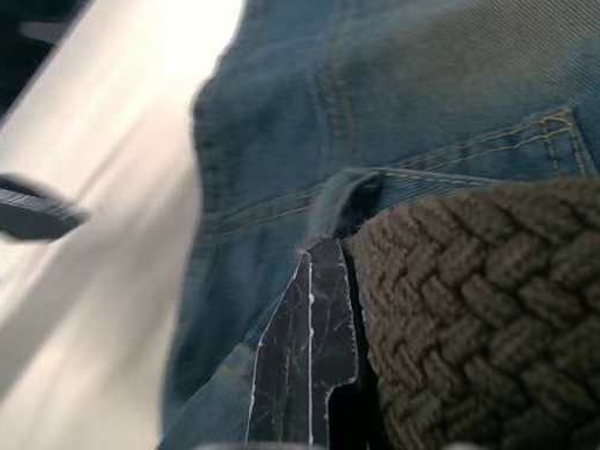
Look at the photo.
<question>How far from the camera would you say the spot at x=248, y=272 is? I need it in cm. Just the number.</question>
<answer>19.4</answer>
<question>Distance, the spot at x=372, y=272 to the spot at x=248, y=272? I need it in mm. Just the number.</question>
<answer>128</answer>
